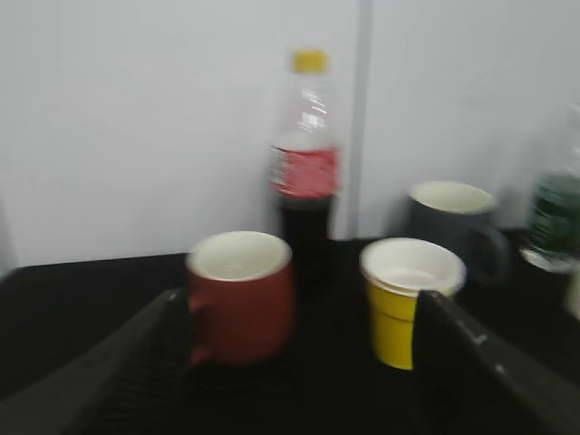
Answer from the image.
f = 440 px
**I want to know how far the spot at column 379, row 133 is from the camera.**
50.8 centimetres

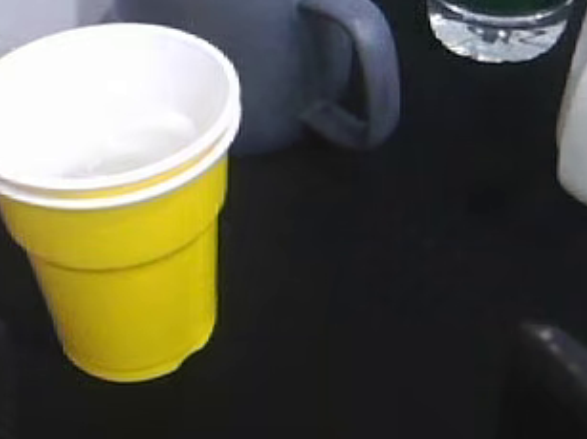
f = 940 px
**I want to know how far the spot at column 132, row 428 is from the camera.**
26.2 centimetres

